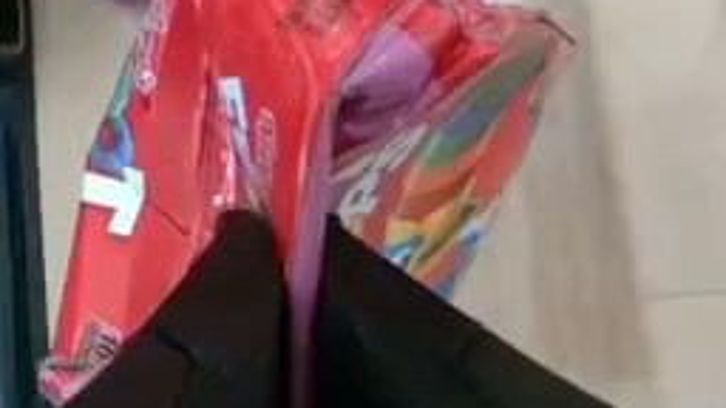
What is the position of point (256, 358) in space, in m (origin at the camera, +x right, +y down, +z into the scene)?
(-0.008, 0.012, 0.071)

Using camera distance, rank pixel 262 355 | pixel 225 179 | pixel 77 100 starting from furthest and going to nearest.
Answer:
1. pixel 77 100
2. pixel 225 179
3. pixel 262 355

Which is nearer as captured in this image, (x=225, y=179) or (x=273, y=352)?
(x=273, y=352)

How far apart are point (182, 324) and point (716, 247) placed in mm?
210

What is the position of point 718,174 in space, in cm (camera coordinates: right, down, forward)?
(8.9, -0.9, 25.8)

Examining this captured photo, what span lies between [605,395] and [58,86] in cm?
19.5

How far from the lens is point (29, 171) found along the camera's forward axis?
0.311m

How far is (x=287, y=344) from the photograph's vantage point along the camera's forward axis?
0.089 metres

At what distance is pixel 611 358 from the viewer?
0.868 ft

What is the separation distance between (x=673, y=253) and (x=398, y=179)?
0.166 meters

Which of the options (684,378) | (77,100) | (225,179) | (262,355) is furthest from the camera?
(77,100)

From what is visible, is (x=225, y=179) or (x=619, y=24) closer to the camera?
(x=225, y=179)

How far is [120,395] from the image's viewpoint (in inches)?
2.51

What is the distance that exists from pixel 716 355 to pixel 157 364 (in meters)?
0.217

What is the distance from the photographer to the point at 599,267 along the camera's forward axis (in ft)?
0.870

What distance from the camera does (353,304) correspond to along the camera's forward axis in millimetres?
82

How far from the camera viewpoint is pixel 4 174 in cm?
31.5

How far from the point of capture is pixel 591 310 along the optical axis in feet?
0.872

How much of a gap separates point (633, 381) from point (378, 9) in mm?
192

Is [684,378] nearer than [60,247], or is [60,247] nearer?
[684,378]

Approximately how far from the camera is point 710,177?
259 mm

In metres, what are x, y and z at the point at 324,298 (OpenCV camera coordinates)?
(-0.004, 0.008, 0.086)

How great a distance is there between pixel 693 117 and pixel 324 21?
0.614 ft
